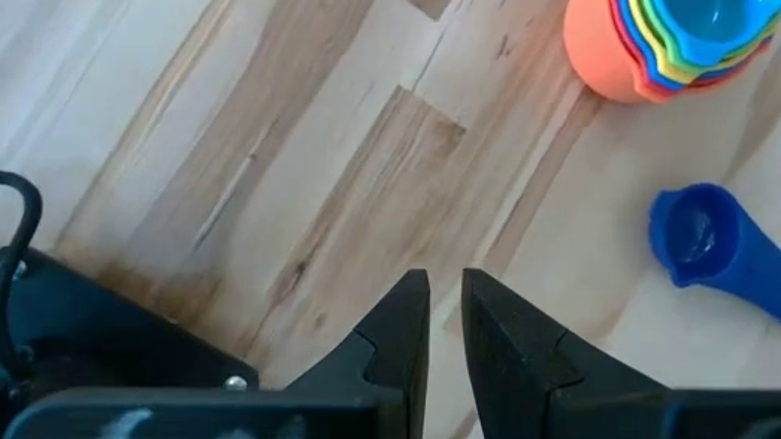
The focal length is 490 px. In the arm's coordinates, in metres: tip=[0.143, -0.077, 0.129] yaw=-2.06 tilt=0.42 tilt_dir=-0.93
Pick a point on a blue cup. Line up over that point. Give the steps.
Blue cup: at (716, 251)
Where the gripper would land: (375, 253)
Offset right in the picture: about 0.190 m
Offset up in the picture: about -0.002 m
Picture right, in the arm's axes = (cos(yaw), sin(yaw)) = (cos(-2.06), sin(-2.06)) = (-0.470, -0.883)
Picture up, in the arm's axes = (-sin(yaw), cos(yaw)) = (0.883, -0.470)
Move = offset right * picture right + offset up * picture up = 0.190 * (-0.470, -0.883) + (-0.002) * (0.883, -0.470) = (-0.091, -0.167) m
Target = tip + move = (0.143, -0.077) + (-0.091, -0.167) = (0.052, -0.244) m
Length of the move = sqrt((-0.091)^2 + (-0.167)^2) = 0.190 m
Lined up already (within 0.02 m)? 0.190 >= 0.02, so no
